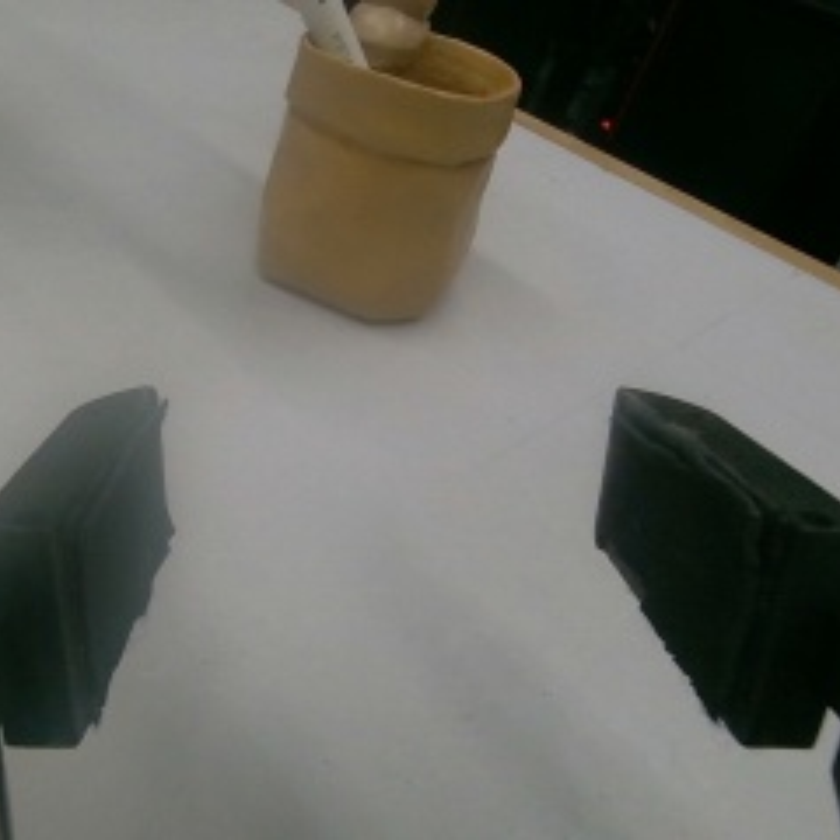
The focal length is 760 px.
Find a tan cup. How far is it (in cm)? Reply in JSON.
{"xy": [390, 138], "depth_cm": 21.3}
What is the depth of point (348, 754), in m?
0.14
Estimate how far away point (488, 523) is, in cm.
19.4
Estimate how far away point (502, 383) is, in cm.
24.6
